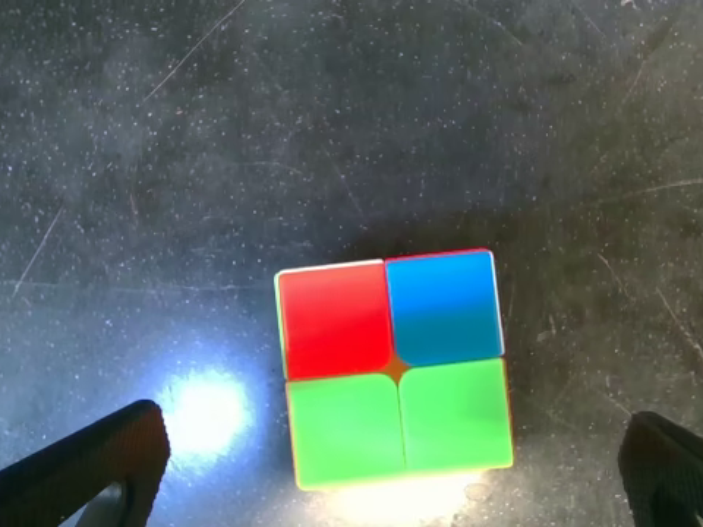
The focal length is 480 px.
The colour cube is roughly 49mm across.
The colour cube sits 109mm from the camera.
